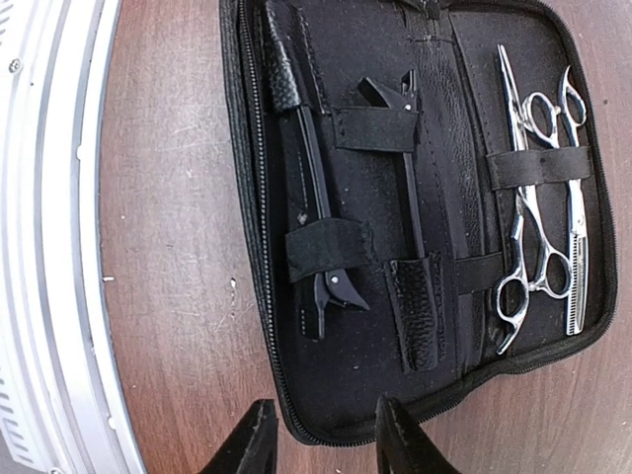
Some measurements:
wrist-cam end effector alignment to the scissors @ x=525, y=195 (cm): 10.2 right, 4.6 up
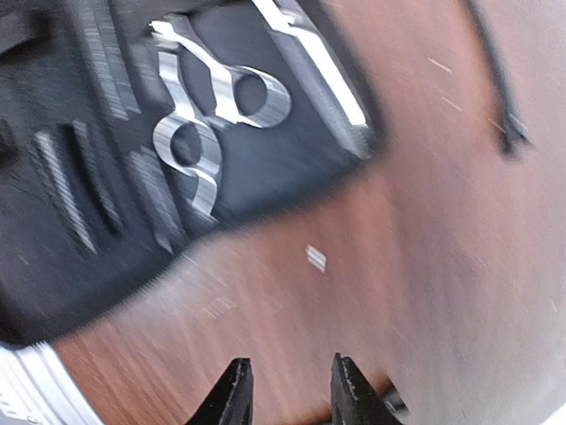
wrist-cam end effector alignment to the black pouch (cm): 7.5 left, 5.6 up
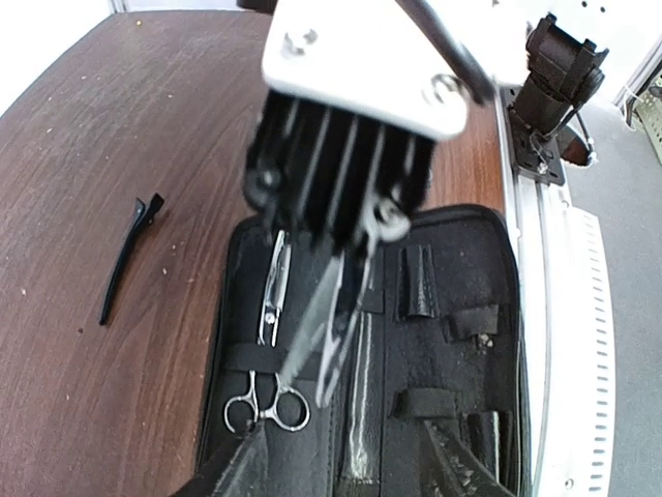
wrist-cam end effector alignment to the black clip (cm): 16.6 left, 1.5 up
